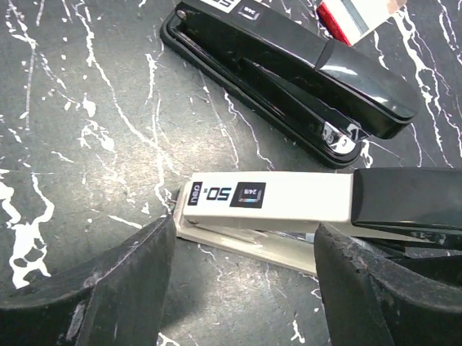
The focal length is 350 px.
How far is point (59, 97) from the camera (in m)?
0.189
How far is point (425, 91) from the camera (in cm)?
30.1
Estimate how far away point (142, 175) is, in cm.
20.1
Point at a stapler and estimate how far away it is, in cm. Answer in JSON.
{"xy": [324, 93], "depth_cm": 19.9}
